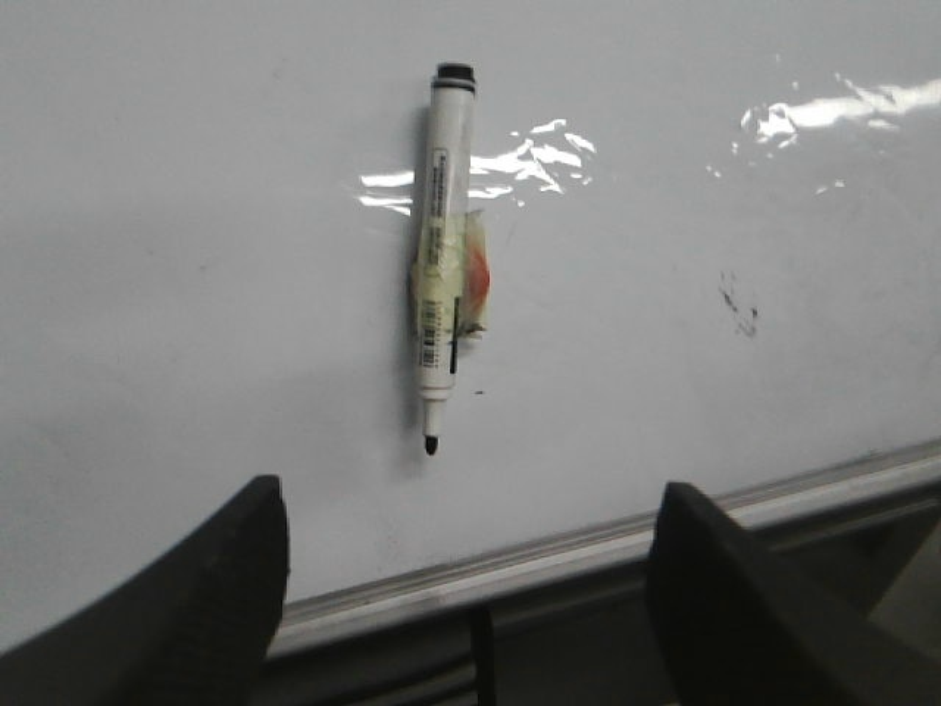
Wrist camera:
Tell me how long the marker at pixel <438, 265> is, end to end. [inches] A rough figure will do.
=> About 5 in.
